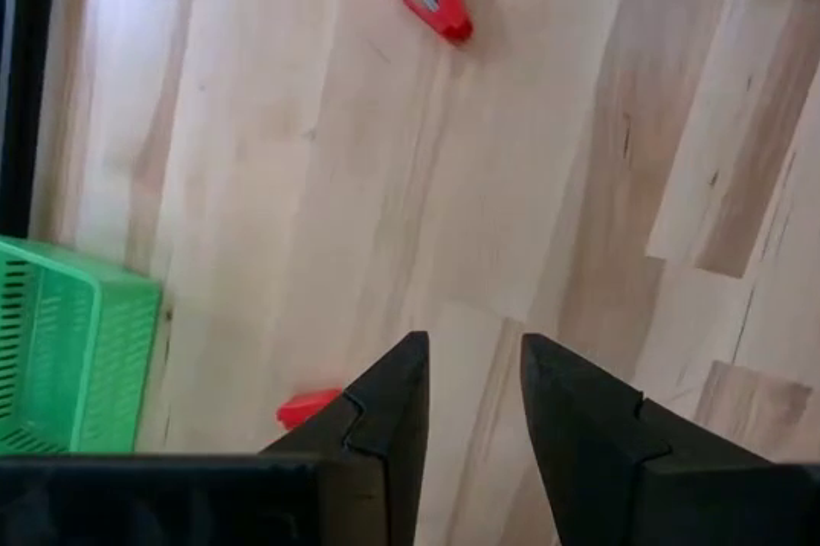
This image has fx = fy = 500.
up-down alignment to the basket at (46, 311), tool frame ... down: 2.9 in
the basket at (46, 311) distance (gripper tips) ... 13.1 in
